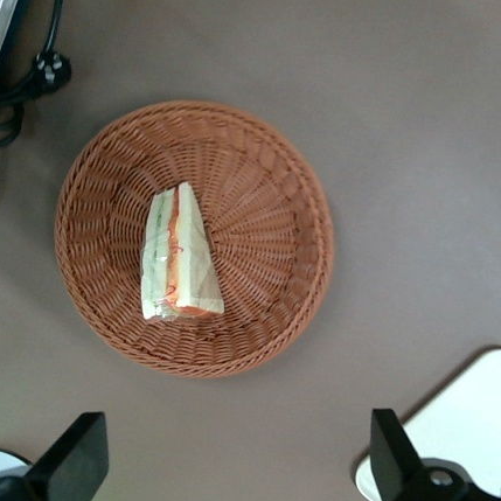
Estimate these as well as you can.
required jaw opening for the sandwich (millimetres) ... 74
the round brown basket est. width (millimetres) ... 298
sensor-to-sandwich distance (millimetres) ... 447
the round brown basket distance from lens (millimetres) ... 509
